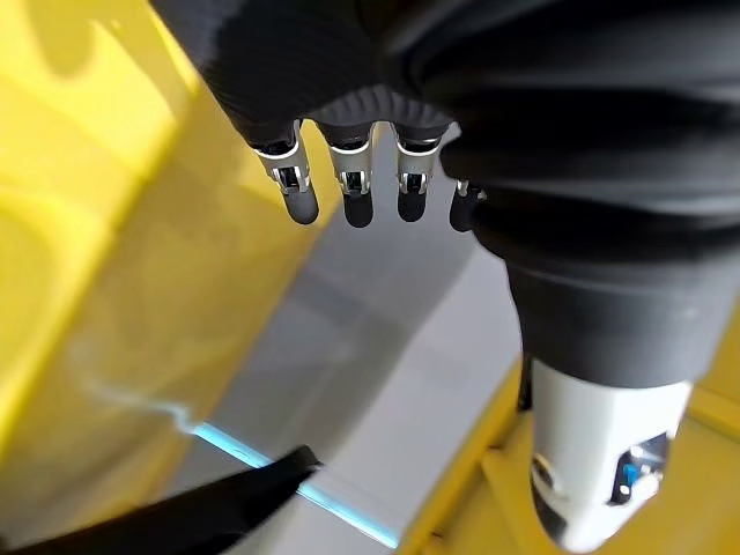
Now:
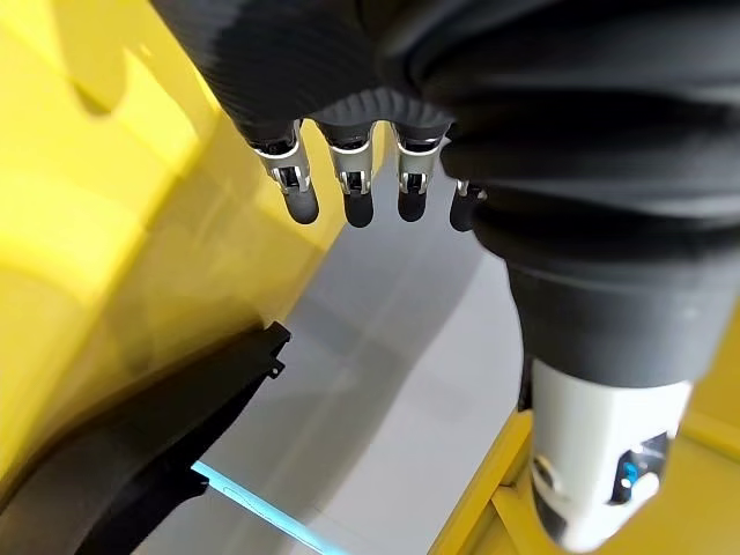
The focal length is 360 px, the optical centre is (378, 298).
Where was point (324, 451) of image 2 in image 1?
[326, 416]
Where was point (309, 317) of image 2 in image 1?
[309, 290]
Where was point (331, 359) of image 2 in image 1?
[331, 330]
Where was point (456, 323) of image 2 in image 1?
[454, 294]
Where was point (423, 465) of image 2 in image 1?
[421, 429]
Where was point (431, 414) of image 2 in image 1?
[429, 382]
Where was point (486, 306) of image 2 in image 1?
[485, 278]
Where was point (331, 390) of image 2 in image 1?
[332, 360]
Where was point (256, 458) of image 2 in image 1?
[262, 422]
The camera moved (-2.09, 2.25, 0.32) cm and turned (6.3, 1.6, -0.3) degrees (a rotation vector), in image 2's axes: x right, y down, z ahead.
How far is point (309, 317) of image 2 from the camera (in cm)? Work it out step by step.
Same point in image 1: (309, 290)
Lens distortion: small
Without the rotation = (309, 290) rotated by (-6.3, -1.6, 0.3) degrees = (298, 329)
Disparity in y = 329 - 317 = 12 px
Pixels from centre = 329 - 298 = 31 px
Depth = (focal length × move down - pixels from centre × move ahead) / disparity = (360 × 2.25 - 31 × 0.32) / 12 = (810 - 9.92) / 12 = 800.08 / 12 = 66.7 cm
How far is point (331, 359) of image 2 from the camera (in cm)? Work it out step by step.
Same point in image 1: (331, 330)
Lens distortion: small
Without the rotation = (331, 330) rotated by (-6.3, -1.6, 0.3) degrees = (320, 370)
Disparity in x = 320 - 331 = -11 px
Pixels from centre = 320 - 378 = -58 px
Depth = (focal length × move right - pixels from centre × move ahead) / disparity = (360 × (-2.09) - (-58) × 0.32) / (-11) = (-752.4 - (-18.56)) / (-11) = -733.84 / (-11) = 66.7 cm
